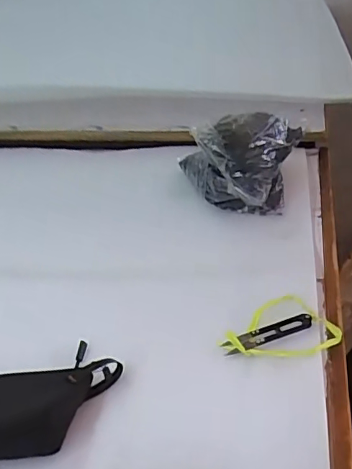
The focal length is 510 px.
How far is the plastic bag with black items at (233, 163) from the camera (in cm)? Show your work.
Edges: (178, 163), (302, 130)
Actual size ≈ 18.7 cm
Size in pixels = √((302 − 178)² + (163 − 130)²) = 128 px
Distance from the camera = focal length × actual size / size in pixels = 510 × 18.7 / 128 = 74.5 cm
